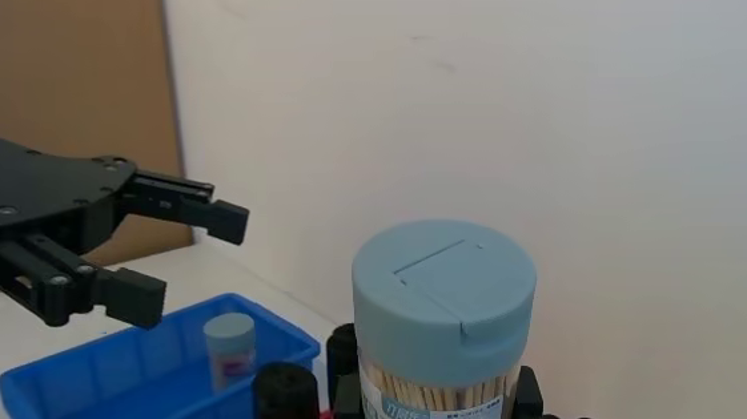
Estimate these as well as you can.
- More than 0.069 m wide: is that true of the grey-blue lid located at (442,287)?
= no
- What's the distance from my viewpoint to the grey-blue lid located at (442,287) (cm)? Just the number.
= 12.5
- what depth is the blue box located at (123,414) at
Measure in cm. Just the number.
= 53.6
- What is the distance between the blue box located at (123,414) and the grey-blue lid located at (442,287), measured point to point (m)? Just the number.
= 0.547
